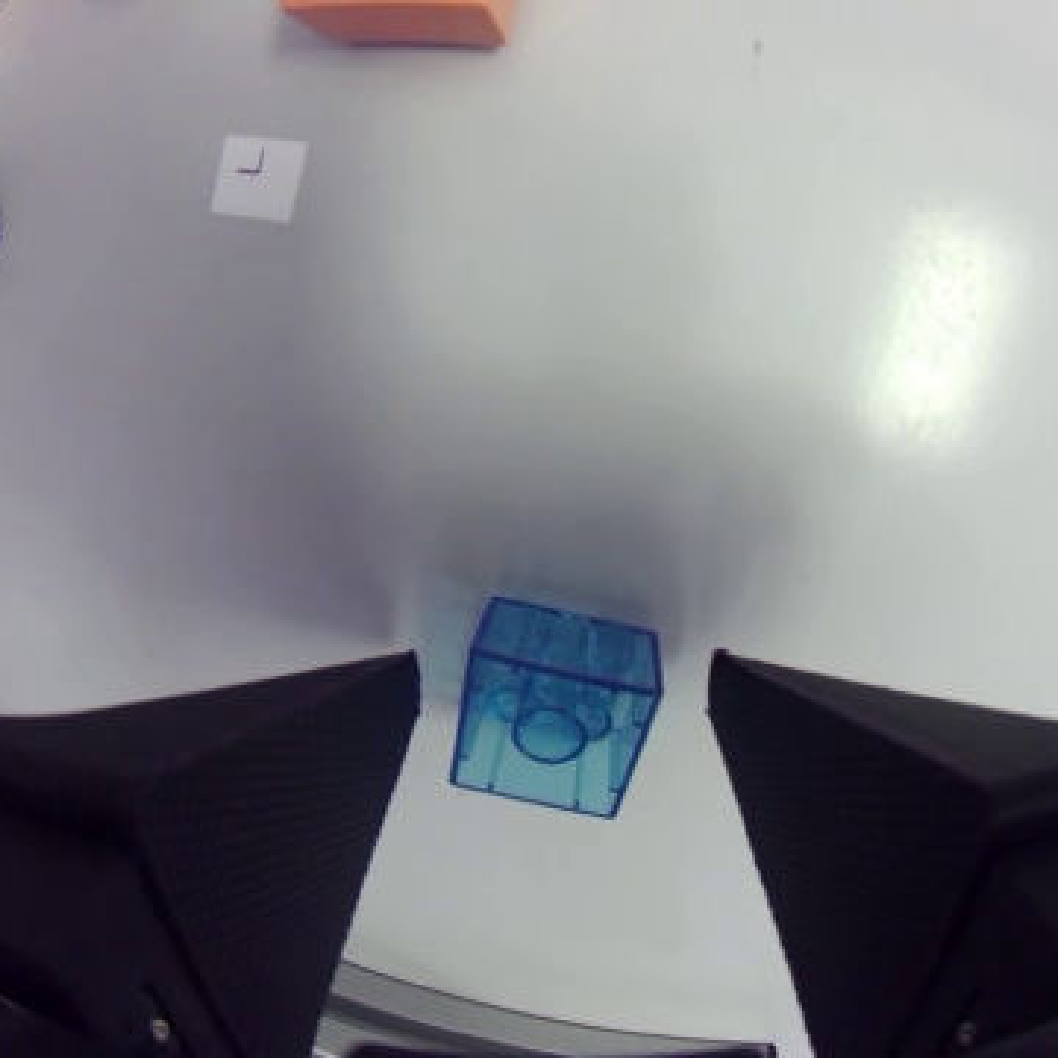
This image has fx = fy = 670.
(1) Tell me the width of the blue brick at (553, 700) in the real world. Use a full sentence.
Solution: A gripper closing on the blue brick at (553, 700) needs an opening of about 3.2 centimetres.
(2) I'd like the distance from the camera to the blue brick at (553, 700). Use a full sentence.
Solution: The photo places the blue brick at (553, 700) at a depth of 10.7 centimetres.
